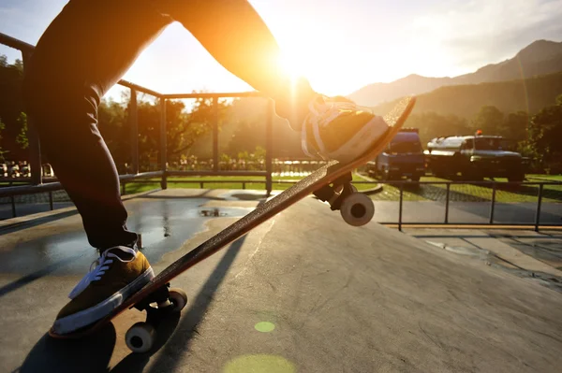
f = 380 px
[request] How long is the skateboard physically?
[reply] 74.0 centimetres.
